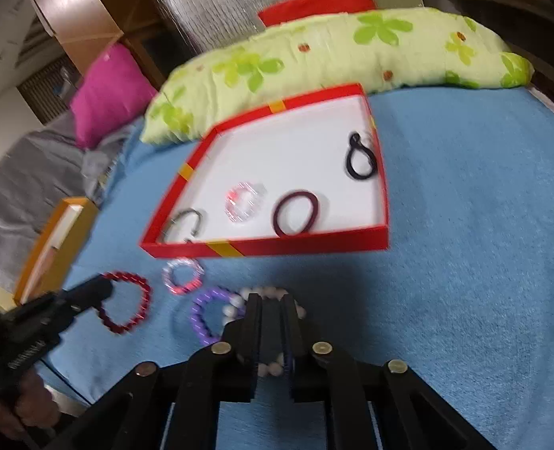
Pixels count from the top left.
Q1. Estimate depth: the spot at pixel column 321, row 180. Give it in centimeters.
A1. 24.0 cm

Q2. Depth check: is the spot at pixel column 369, row 98 in front of the spot at pixel column 85, row 239 from the camera's point of view? (Y/N)
A2. Y

Q3. Measure the spot at pixel column 321, row 180 to the spot at pixel column 376, row 190, straight line. Give it in centimeters.
A3. 5.7 cm

Q4. How far off is the spot at pixel column 376, row 190 from whoever took this picture (centimeters)?
A4. 20.6 cm

Q5. What distance separates the spot at pixel column 201, row 133 from the camera (centimeters)?
A5. 45.1 cm

Q6. Verify: the spot at pixel column 403, row 177 has smaller depth from the camera than the spot at pixel column 343, row 103. (Y/N)
A6. Y

Q7. What's the as-the-crow-flies distance from the spot at pixel column 369, row 98 to the spot at pixel column 343, row 103 (centimeters)?
A7. 4.5 cm

